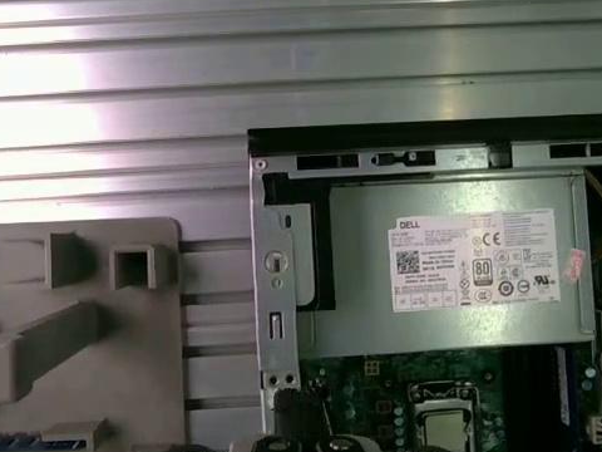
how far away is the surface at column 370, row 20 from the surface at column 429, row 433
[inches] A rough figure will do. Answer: I get 12 in.
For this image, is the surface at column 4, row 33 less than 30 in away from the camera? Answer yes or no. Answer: Yes
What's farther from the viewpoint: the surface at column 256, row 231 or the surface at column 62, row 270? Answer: The surface at column 62, row 270 is deeper.
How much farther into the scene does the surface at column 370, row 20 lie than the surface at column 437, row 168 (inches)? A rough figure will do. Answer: 7 in more distance.
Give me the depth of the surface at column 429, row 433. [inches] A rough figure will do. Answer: It's roughly 14 in from the lens.
